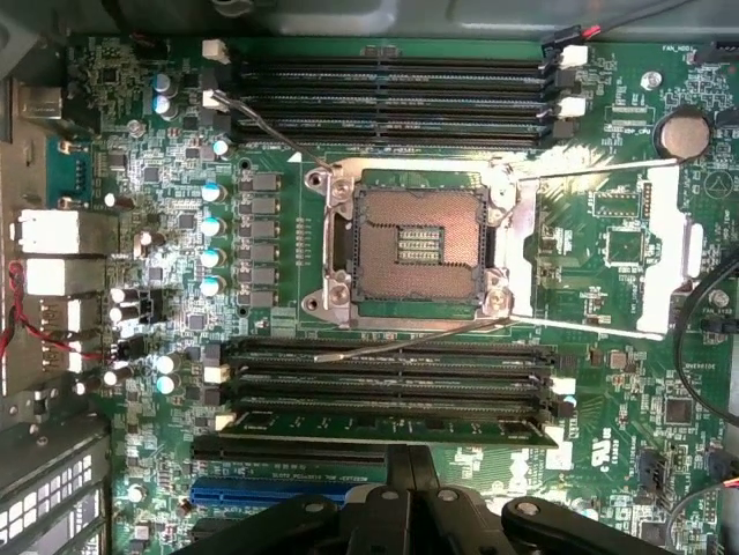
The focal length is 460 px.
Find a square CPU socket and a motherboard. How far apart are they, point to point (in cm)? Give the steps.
Square CPU socket: at (419, 237), depth ≈ 20.5 cm
Motherboard: at (262, 263), depth ≈ 20.8 cm
Difference across the image ≈ 7.2 cm
Depth difference = 20.8 - 20.5 = 0.3 cm
Straight-line distance = √(difference across the image² + depth difference²) = √(7.2² + 0.3²) = 7.2 cm
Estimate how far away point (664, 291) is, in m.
0.154
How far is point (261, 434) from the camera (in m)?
0.182
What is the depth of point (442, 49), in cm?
19.9
